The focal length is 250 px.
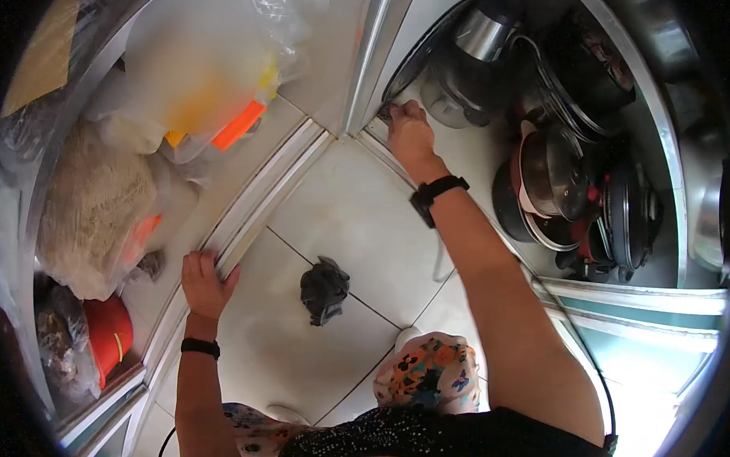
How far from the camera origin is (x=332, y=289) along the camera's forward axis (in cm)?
53.8

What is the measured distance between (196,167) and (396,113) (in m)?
0.383

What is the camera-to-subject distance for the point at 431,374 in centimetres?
24.4

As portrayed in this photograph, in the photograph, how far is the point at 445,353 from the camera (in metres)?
0.264

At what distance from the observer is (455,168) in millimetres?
471

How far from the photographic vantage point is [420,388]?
0.241 meters

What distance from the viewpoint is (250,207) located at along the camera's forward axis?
39.4 cm

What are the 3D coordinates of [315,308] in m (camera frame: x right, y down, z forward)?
(-0.115, 0.184, 0.543)

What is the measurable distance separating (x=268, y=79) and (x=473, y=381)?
0.421m

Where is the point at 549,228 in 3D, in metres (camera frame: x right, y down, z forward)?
(0.378, 0.006, 0.403)

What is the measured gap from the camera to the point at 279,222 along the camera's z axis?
2.109 ft

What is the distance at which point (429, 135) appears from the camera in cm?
38.7

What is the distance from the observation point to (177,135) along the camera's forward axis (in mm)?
225

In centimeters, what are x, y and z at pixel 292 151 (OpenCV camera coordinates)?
(-12.9, -13.6, 41.1)

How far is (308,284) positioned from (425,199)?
12.89 inches
